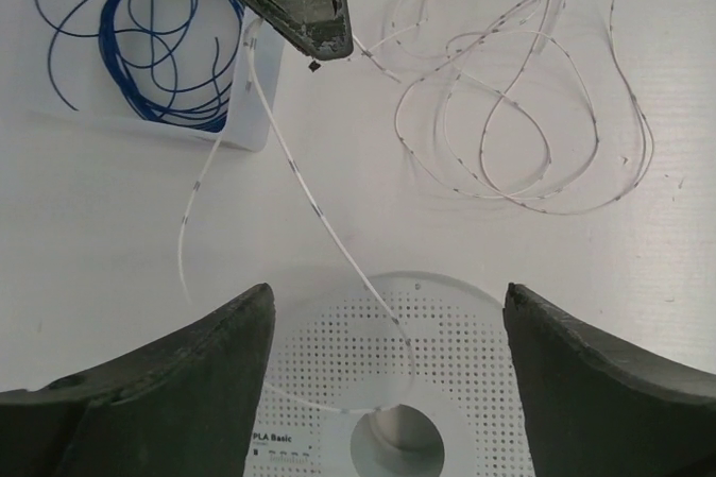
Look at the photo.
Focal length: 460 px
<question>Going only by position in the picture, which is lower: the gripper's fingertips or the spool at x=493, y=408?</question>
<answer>The spool at x=493, y=408.</answer>
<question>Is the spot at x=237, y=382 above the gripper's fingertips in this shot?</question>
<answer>No.</answer>
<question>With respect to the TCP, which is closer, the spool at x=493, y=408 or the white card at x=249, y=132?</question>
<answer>The spool.</answer>
